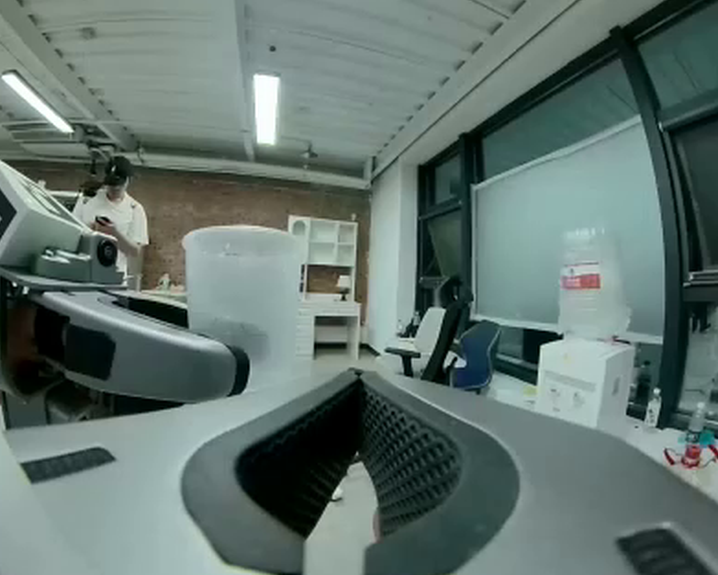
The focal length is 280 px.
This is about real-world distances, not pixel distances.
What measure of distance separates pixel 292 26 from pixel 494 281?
2.703 m

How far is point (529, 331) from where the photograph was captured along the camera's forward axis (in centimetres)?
215.5

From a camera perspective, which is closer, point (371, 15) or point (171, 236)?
point (371, 15)

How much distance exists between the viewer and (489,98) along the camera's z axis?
1895 mm

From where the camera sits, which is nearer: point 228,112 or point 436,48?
point 436,48

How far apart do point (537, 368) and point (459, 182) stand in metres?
2.099

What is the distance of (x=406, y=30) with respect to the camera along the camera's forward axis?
4.949 ft

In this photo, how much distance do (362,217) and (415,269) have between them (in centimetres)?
141.7

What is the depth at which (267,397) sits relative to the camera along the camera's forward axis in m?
0.091

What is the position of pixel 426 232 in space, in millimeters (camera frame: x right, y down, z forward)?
(891, -709, 3483)

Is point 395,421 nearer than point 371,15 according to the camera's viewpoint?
Yes

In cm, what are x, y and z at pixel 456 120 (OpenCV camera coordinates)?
(98.1, -164.4, 233.4)

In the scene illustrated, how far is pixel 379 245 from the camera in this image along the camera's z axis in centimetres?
408.2

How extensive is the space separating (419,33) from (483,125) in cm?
114.5

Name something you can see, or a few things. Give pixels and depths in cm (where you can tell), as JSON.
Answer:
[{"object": "person", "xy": [116, 208]}, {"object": "bottle", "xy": [579, 293], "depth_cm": 91.7}, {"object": "translucent cup", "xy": [241, 293]}, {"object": "white water dispenser", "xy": [584, 381]}, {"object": "office chair", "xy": [465, 355]}]

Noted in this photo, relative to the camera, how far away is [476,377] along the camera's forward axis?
1.860 meters

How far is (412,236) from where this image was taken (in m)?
3.521

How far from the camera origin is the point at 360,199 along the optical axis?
437.9 centimetres
